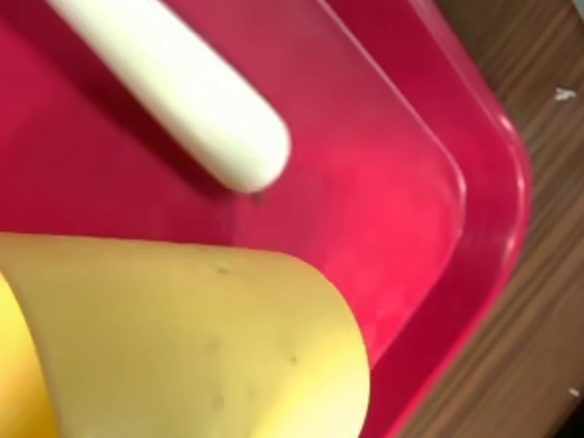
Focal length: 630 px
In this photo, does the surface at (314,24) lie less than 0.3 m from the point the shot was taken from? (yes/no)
yes

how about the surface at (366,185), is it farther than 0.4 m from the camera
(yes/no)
no

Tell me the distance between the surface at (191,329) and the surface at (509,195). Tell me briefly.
approx 0.150 m

